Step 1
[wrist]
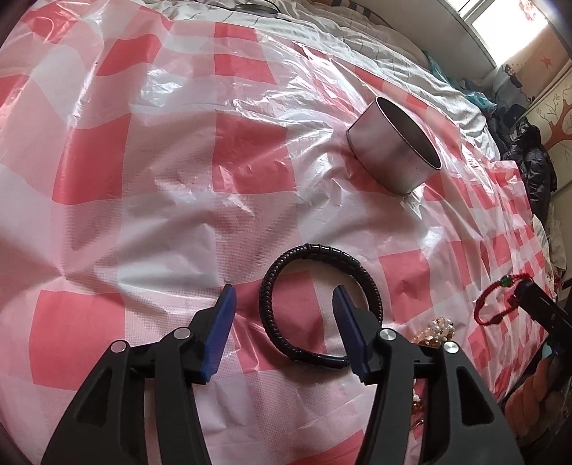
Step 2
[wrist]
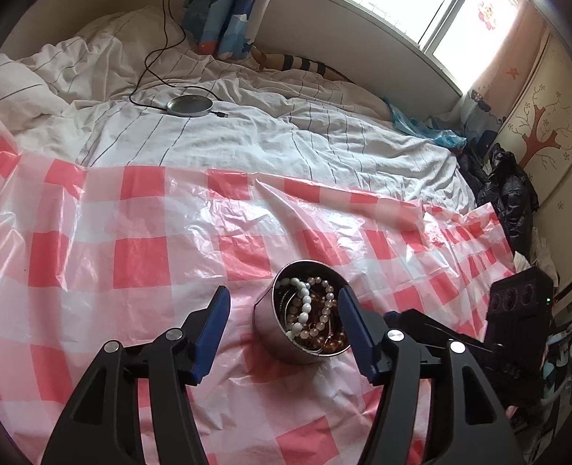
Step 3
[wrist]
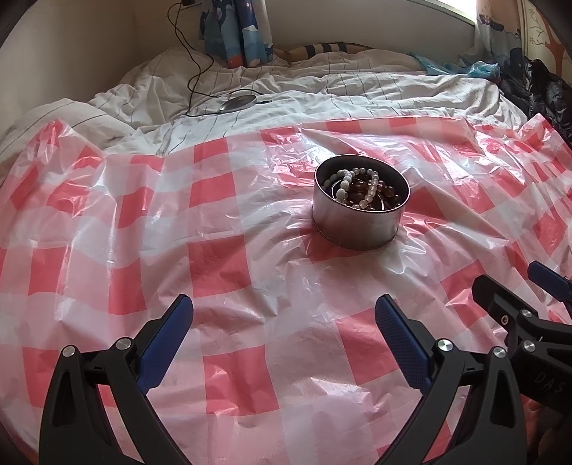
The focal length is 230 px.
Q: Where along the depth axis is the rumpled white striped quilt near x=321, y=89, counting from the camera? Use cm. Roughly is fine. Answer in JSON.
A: {"value_cm": 57}
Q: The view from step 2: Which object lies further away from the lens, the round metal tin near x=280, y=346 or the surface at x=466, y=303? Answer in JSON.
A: {"value": "surface at x=466, y=303"}
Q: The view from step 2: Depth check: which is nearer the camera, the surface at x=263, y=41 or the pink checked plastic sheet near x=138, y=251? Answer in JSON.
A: {"value": "pink checked plastic sheet near x=138, y=251"}
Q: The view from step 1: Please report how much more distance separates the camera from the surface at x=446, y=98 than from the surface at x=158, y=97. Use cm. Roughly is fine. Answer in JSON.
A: {"value_cm": 44}
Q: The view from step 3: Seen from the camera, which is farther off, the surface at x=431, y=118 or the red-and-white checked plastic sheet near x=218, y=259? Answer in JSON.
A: {"value": "surface at x=431, y=118"}
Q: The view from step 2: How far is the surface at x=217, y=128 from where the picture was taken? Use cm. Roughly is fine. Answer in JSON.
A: {"value_cm": 38}
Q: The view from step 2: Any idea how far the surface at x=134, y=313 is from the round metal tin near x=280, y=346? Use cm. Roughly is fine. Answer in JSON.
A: {"value_cm": 13}
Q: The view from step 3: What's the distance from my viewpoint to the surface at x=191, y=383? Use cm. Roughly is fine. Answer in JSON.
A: {"value_cm": 14}
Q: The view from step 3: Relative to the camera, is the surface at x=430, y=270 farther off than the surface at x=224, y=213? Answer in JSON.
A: {"value": false}
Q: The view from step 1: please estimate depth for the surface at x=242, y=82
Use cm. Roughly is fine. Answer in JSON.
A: {"value_cm": 16}
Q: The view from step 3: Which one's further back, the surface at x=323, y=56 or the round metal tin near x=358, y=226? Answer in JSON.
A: {"value": "surface at x=323, y=56"}
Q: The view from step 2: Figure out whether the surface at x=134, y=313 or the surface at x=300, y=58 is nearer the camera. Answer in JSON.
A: {"value": "surface at x=134, y=313"}
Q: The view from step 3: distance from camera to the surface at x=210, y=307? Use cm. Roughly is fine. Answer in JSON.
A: {"value_cm": 18}
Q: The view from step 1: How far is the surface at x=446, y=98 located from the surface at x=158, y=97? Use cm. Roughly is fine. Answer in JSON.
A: {"value_cm": 88}
